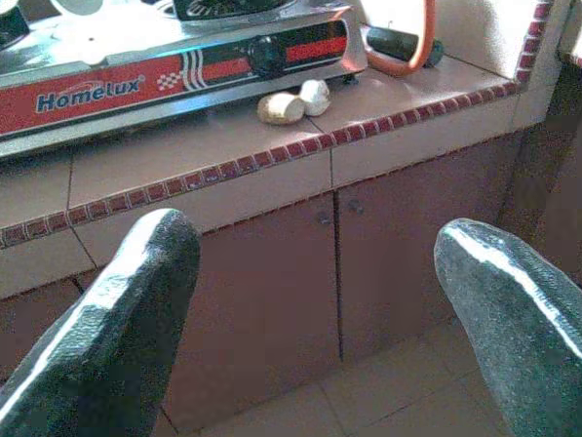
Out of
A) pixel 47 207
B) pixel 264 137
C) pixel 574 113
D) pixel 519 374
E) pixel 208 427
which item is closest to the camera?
pixel 519 374

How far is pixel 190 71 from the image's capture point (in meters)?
0.458

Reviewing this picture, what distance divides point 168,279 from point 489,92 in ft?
1.728

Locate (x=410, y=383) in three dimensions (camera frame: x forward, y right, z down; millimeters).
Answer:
(834, 257, 355)

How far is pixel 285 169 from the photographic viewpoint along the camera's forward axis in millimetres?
434

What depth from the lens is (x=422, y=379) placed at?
837 millimetres

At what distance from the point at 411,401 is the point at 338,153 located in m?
0.616

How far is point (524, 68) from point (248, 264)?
1.453 feet

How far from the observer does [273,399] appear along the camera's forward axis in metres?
0.845

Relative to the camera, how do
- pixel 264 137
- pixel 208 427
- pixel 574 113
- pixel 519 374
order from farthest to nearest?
1. pixel 208 427
2. pixel 574 113
3. pixel 264 137
4. pixel 519 374

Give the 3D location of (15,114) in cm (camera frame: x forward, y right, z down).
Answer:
(41.7, -28.8, -10.9)

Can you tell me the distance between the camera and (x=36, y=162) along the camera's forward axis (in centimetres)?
45.5

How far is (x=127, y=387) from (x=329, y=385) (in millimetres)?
866

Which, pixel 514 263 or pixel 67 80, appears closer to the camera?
pixel 514 263

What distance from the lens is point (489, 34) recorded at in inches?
20.40

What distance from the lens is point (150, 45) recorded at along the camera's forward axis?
0.450 metres

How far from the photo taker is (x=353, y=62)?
51.7cm

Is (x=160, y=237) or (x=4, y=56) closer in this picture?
(x=160, y=237)

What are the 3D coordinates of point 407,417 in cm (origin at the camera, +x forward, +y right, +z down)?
(79.5, 23.8, 40.7)

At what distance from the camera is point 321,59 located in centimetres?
50.3

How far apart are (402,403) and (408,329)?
0.509 feet

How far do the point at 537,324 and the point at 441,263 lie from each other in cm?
3.5

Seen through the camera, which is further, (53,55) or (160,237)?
(53,55)
